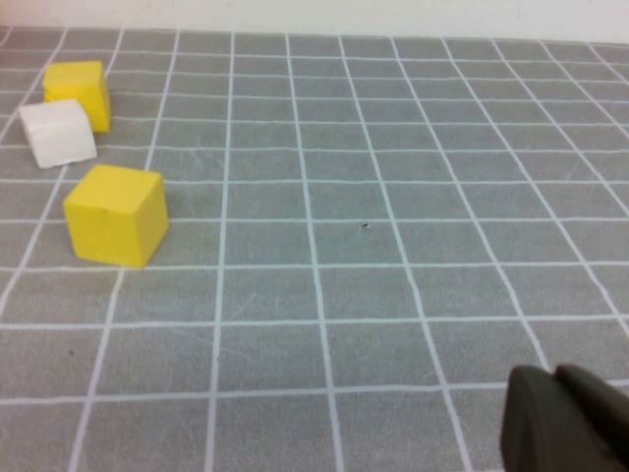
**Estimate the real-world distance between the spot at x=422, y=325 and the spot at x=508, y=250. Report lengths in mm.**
~82 mm

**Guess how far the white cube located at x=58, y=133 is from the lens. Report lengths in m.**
~0.359 m

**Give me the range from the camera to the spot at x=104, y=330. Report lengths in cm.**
~26.8 cm

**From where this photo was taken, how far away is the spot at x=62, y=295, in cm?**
~28.2 cm

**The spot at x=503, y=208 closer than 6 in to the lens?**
no

